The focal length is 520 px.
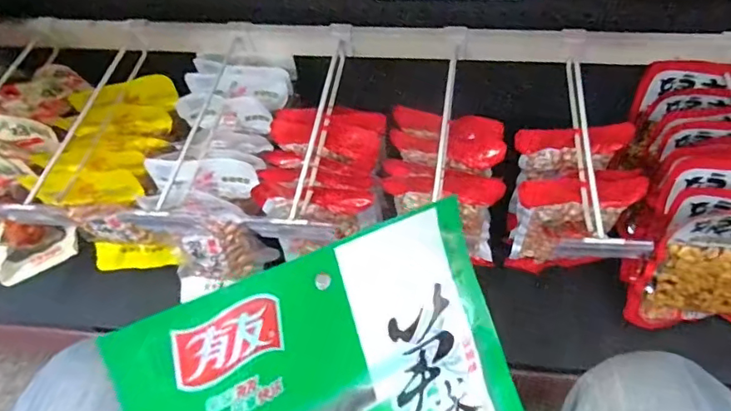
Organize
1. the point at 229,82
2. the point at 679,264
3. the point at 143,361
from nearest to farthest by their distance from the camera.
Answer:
the point at 143,361 < the point at 679,264 < the point at 229,82

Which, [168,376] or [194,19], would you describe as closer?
[168,376]

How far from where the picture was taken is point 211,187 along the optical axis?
2.038 ft

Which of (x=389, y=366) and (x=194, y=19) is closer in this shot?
(x=389, y=366)

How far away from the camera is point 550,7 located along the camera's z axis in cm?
59.8

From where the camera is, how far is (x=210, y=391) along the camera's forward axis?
213 mm

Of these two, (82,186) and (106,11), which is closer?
(82,186)

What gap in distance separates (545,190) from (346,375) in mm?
363

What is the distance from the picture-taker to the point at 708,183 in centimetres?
54.1

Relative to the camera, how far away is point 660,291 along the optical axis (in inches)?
24.43

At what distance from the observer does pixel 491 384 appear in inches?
11.11

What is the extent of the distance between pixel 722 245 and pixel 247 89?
0.58m

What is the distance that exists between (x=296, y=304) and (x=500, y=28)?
1.683 feet

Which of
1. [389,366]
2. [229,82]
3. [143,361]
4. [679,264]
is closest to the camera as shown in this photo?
[143,361]

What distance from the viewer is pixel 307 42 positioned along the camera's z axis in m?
0.68

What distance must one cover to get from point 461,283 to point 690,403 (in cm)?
18.8

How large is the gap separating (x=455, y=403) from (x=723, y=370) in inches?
24.13

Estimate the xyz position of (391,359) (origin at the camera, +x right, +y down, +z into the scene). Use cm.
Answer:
(1.3, 7.4, 25.4)

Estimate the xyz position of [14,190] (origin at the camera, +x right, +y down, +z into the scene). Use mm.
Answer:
(-426, -21, 674)

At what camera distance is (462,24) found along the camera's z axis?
62.7 centimetres

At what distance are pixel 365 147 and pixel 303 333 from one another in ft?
1.33

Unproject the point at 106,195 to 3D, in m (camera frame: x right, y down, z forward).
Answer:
(-0.302, -0.013, 0.641)

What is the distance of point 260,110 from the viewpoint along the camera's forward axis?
0.66 meters
